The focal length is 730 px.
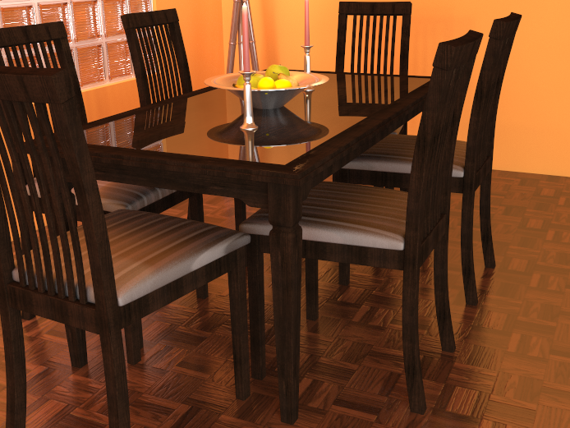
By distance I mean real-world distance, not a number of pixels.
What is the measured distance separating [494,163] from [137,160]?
2318mm

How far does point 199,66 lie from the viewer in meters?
3.65

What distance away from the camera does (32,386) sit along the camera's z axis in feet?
5.73

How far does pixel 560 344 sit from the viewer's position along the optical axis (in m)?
1.88

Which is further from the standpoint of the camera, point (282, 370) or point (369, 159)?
point (369, 159)

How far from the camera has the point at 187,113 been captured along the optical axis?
6.25 feet

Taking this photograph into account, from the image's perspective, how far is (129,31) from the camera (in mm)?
2339

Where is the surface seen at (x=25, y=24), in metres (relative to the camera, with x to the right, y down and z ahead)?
(-0.93, -0.68, 2.60)

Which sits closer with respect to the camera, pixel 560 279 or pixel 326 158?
pixel 326 158

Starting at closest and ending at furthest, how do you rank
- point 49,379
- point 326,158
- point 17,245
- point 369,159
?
point 17,245, point 326,158, point 49,379, point 369,159

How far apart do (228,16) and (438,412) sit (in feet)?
8.82

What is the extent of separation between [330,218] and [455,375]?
20.2 inches

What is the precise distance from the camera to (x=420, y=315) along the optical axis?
2.05m

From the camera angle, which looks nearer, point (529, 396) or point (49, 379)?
point (529, 396)

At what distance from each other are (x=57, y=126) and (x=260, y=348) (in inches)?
31.3

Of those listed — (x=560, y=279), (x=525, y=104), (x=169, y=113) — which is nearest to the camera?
(x=169, y=113)

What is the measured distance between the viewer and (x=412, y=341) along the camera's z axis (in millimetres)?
1567

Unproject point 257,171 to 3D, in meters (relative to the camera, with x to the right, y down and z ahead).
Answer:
(-0.05, -0.08, 1.38)

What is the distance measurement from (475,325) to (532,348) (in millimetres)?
170

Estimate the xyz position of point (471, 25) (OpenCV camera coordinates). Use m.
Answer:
(0.84, -0.85, 3.27)

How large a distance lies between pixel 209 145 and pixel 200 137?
0.08 m

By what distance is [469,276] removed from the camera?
2.08 meters

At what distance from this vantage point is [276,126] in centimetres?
173
